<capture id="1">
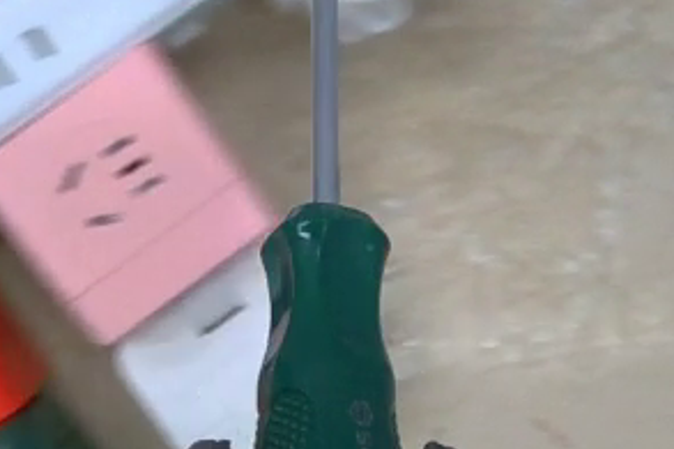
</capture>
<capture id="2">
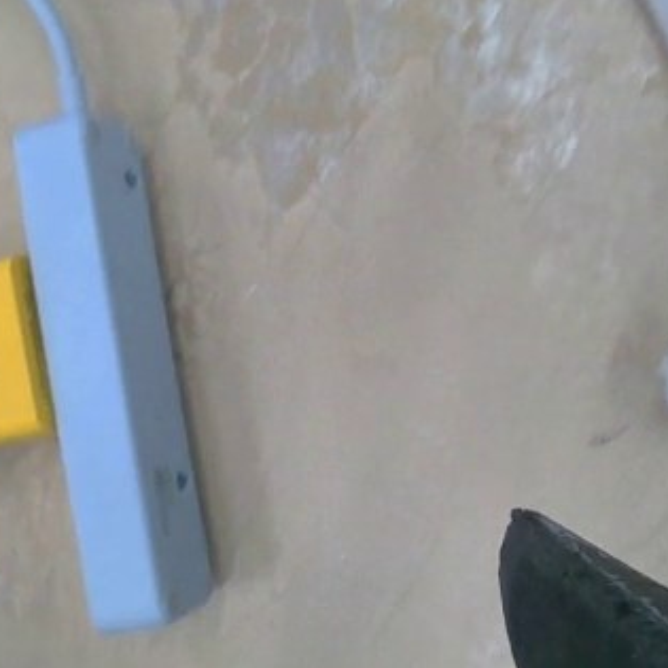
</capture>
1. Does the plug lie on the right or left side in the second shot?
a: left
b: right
a
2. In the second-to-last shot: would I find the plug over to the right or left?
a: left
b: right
a
